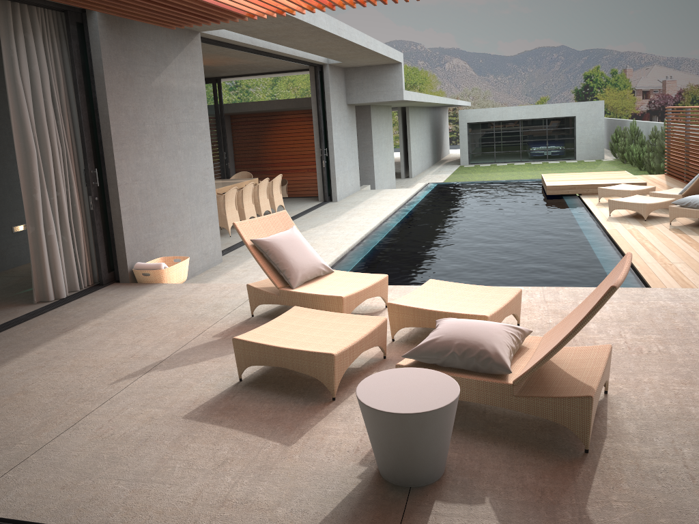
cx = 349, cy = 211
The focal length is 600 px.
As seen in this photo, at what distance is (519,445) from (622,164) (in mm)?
25602

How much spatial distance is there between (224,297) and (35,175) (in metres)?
2.21

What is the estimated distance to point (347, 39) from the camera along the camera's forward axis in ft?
33.4

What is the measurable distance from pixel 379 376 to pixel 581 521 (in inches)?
40.5

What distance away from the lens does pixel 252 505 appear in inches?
103

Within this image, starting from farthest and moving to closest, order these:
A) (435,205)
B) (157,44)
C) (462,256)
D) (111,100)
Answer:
(435,205), (462,256), (157,44), (111,100)

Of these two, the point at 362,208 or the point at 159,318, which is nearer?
the point at 159,318

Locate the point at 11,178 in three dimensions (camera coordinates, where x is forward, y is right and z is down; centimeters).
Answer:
(785, -439, -43)

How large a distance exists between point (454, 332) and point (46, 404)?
8.40 feet

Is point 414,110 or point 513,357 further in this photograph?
point 414,110

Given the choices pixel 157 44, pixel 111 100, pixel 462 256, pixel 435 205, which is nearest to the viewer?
pixel 111 100

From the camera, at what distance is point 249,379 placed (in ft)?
12.9

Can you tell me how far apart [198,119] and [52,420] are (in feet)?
17.5

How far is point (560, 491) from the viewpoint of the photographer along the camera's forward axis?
8.46ft

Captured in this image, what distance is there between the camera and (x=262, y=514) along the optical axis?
2.55 meters

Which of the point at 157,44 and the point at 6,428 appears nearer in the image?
the point at 6,428

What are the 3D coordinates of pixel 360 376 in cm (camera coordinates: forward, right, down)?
(387, 7, 106)

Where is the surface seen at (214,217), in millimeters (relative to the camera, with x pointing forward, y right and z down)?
(8631, -1929, 94)

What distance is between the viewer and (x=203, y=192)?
8.32 meters

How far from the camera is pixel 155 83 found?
729cm

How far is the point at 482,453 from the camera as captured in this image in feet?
9.53

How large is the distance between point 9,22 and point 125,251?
2534 mm

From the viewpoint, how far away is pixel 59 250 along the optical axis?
244 inches
